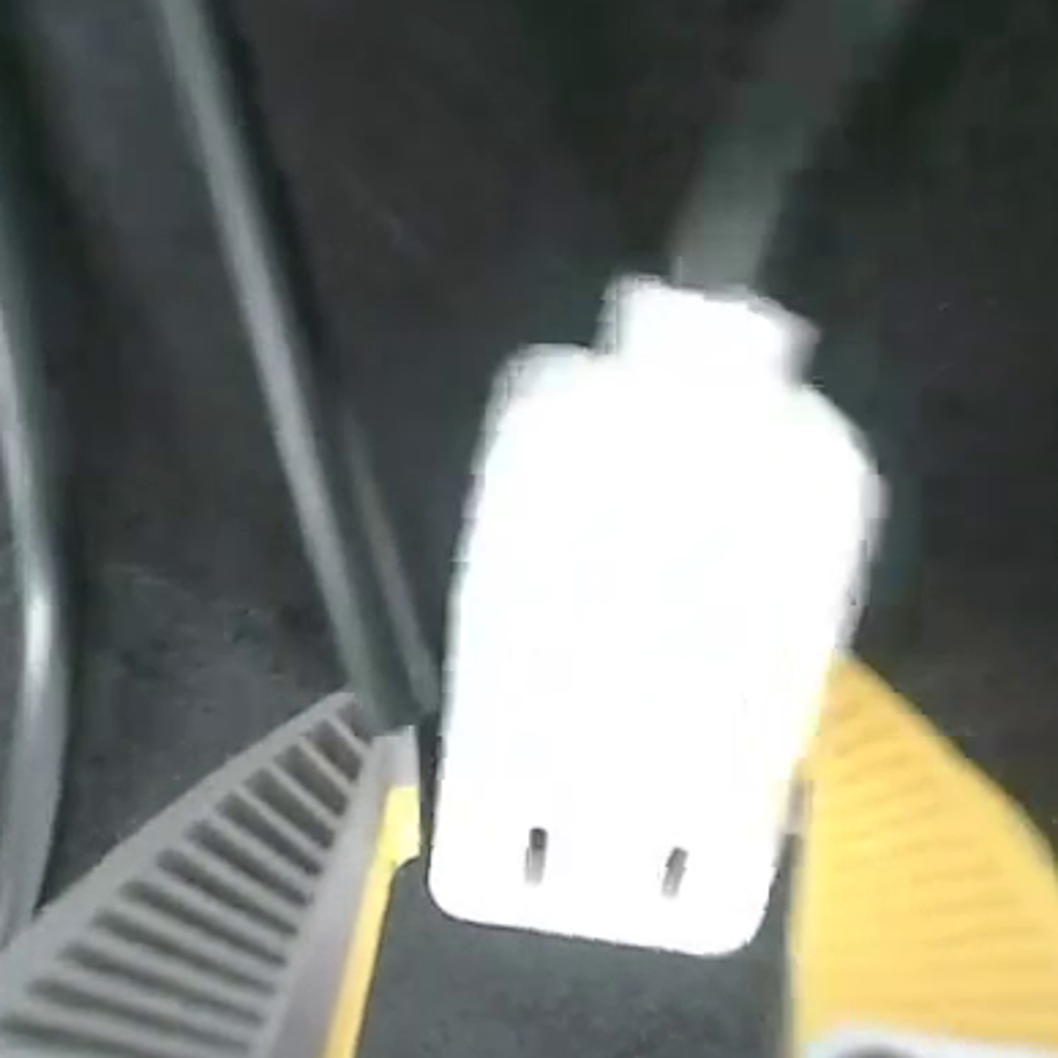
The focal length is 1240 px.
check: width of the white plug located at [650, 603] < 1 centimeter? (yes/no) No
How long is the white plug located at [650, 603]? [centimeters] 5.4 centimeters
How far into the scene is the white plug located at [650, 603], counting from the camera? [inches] 3.6 inches
